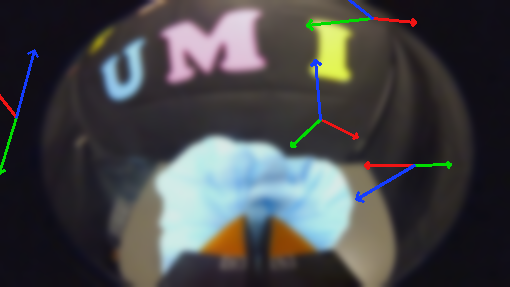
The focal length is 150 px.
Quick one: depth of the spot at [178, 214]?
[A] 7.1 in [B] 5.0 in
B
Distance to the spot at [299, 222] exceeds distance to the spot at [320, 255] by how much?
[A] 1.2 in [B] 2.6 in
B
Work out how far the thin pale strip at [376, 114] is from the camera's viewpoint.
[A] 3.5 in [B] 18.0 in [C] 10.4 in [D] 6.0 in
B
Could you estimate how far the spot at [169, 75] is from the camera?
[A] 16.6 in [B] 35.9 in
A
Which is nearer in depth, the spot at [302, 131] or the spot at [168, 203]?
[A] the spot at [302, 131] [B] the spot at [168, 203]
B
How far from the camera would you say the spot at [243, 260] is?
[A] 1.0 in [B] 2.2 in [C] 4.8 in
B
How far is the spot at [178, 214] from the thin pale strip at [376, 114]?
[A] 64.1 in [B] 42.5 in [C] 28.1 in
C
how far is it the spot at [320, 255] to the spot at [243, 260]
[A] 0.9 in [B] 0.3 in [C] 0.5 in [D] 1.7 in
D
